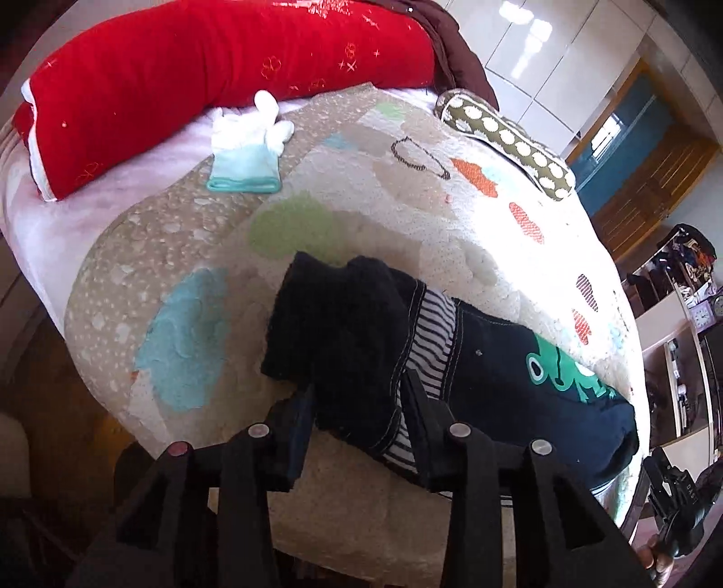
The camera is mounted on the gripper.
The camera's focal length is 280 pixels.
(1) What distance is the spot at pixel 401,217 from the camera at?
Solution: Approx. 280 mm
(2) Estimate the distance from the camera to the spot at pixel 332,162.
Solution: Approx. 286 mm
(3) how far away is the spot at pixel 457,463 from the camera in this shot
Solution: Approx. 67 mm
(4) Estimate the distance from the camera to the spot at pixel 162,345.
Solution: Approx. 137 mm
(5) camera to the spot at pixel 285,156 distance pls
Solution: Approx. 272 mm
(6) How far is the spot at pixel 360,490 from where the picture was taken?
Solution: Approx. 145 mm
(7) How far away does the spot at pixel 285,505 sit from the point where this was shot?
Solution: Approx. 129 mm
